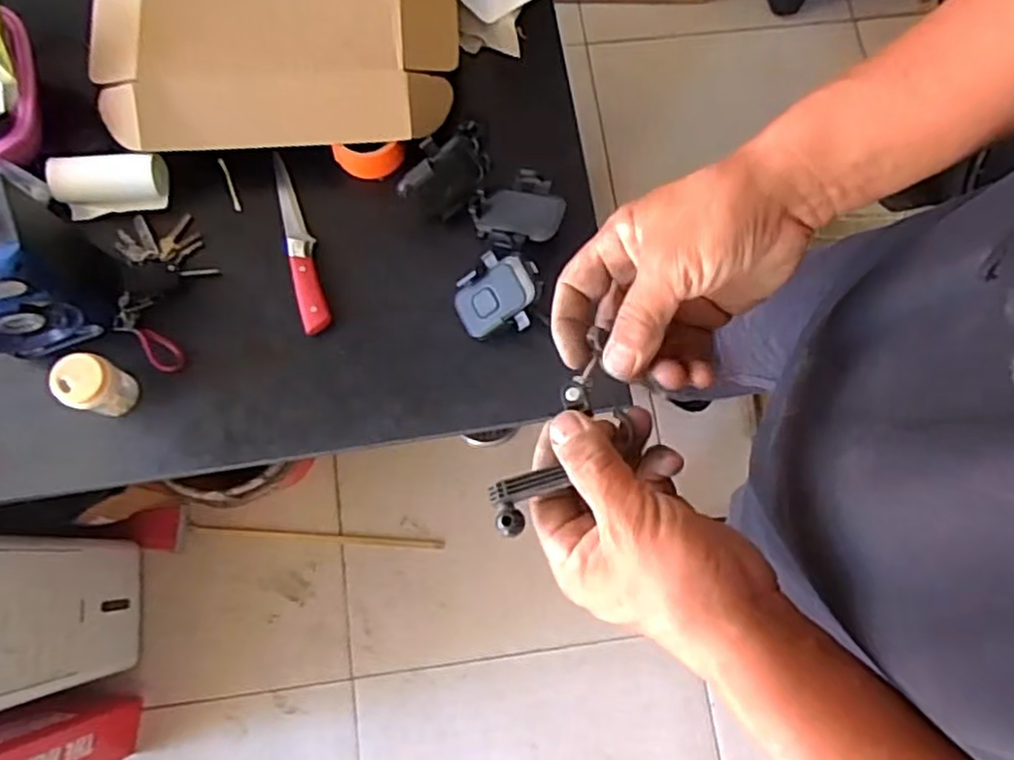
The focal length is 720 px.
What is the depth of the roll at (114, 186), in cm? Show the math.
Edges: (49, 190), (169, 183)
True size parallel to the image plane: about 14.4 cm
Size in the image = sqrt((169 - 49)^2 + (190 - 183)^2) = 120 px
Depth = focal length * true size / size in the image = 720 * 14.4 / 120 = 86.4 cm
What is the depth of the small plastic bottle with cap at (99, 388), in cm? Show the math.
Edges: (48, 374), (140, 394)
True size parallel to the image plane: about 10.3 cm
Size in the image = sqrt((140 - 48)^2 + (394 - 374)^2) = 94 px
Depth = focal length * true size / size in the image = 720 * 10.3 / 94 = 78.9 cm
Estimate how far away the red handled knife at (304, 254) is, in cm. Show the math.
Edges: (277, 152), (315, 335)
True size parallel to the image plane: about 22.7 cm
Size in the image = sqrt((315 - 277)^2 + (335 - 152)^2) = 187 px
Depth = focal length * true size / size in the image = 720 * 22.7 / 187 = 87.4 cm
